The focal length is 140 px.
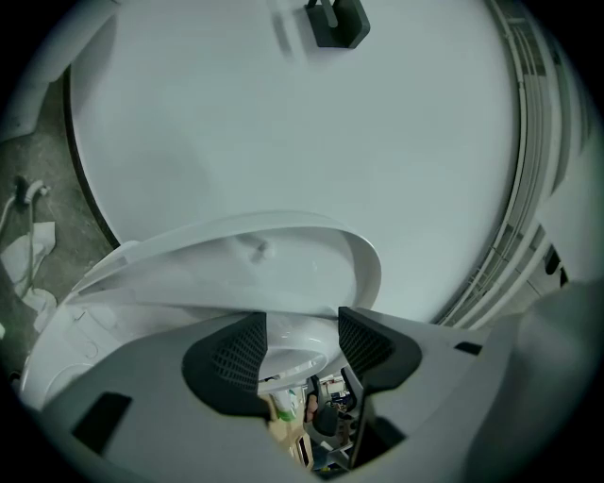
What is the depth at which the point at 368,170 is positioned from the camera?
284 millimetres

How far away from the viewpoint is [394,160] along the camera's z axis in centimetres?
29.6

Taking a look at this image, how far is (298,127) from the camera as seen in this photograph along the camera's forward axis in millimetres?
222

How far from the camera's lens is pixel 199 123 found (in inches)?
6.81

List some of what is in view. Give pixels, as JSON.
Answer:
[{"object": "toilet seat", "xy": [282, 240]}, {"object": "black bracket", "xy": [337, 21]}]

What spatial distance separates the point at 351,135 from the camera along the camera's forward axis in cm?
25.0

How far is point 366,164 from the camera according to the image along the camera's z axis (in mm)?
279

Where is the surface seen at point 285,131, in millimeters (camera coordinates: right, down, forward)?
(-28, -197, 218)

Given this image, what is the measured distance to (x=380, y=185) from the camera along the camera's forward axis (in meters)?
0.303

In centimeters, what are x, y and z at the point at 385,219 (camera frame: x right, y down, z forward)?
(21.7, -5.7, 33.5)

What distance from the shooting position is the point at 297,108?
0.209 metres
